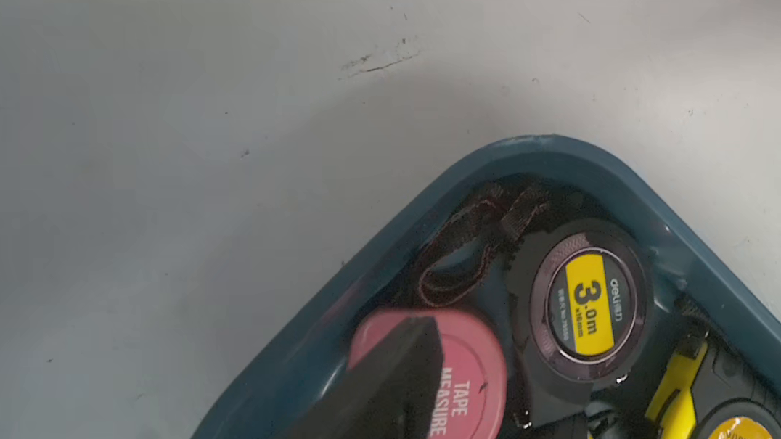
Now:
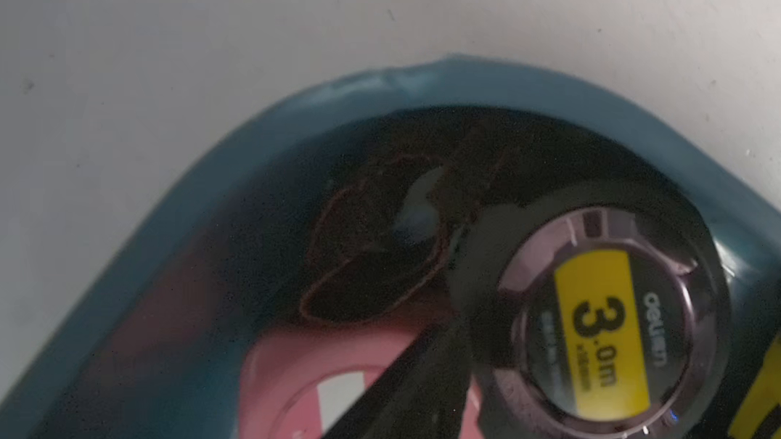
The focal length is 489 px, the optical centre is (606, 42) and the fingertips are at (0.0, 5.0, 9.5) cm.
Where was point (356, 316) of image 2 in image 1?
[439, 301]
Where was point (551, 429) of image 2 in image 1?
[560, 357]
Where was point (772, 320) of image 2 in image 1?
[673, 340]
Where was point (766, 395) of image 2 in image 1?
[668, 386]
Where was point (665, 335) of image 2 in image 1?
[621, 303]
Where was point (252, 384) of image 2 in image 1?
[363, 343]
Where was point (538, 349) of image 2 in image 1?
[556, 310]
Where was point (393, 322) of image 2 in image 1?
[456, 309]
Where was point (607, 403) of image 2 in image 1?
[591, 343]
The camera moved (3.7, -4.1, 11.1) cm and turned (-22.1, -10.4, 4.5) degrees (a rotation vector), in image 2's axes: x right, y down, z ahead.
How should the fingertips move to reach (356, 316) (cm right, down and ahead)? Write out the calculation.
In image 1: (439, 301)
Lens distortion: small
Without the rotation = (439, 301) rotated by (22.1, 10.4, -4.5) degrees = (558, 93)
Parallax in y = 93 - 316 = -223 px
Pixels from centre = 93 - 42 = 51 px
Depth = (focal length * move down - pixels from centre * move ahead) / parallax = (489 * (-4.1) - 51 * 11.1) / (-223) = (-2004.9 - 566.1) / (-223) = -2571 / (-223) = 11.5 cm
Right of the camera: about -5.9 cm
Down from the camera: about 6.0 cm
Offset = (right, down, depth) - fingertips = (-5.9, 6.0, 11.5) - (0.0, 5.0, 9.5) = (-5.9, 1.0, 2.0) cm
Between the fingers? no
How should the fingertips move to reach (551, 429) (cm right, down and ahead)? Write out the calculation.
In image 1: (560, 357)
Lens distortion: small
Without the rotation = (560, 357) rotated by (22.1, 10.4, -4.5) degrees = (665, 134)
Parallax in y = 134 - 429 = -295 px
Pixels from centre = 134 - 42 = 92 px
Depth = (focal length * move down - pixels from centre * move ahead) / parallax = (489 * (-4.1) - 92 * 11.1) / (-295) = (-2004.9 - 1021.2) / (-295) = -3026.1 / (-295) = 10.3 cm
Right of the camera: about -1.2 cm
Down from the camera: about 7.7 cm
Offset = (right, down, depth) - fingertips = (-1.2, 7.7, 10.3) - (0.0, 5.0, 9.5) = (-1.2, 2.7, 0.8) cm
Between the fingers? no
